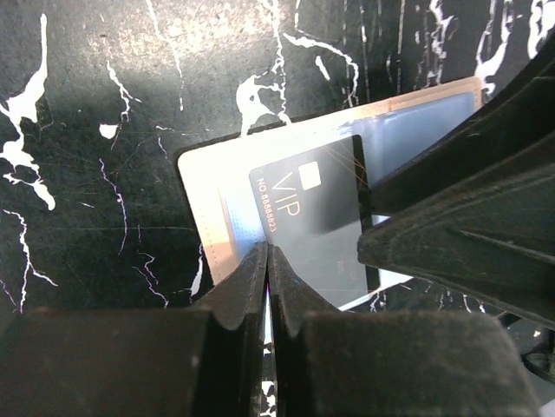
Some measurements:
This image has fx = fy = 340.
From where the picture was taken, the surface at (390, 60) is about 157mm away.
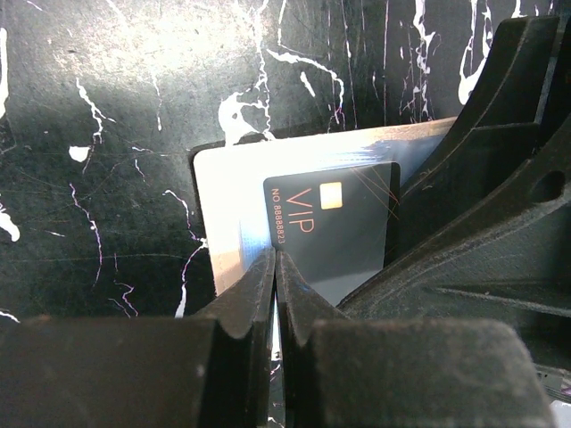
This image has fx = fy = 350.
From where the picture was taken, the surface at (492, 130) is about 128mm away.
